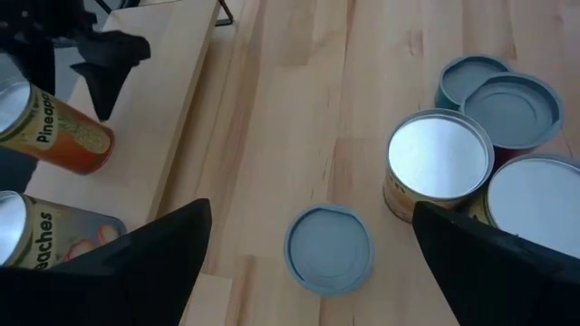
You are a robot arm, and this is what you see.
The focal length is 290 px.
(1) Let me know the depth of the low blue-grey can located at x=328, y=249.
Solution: About 8.5 inches
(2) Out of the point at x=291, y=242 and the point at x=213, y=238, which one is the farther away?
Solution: The point at x=213, y=238
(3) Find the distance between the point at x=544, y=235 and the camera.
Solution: About 6.8 inches
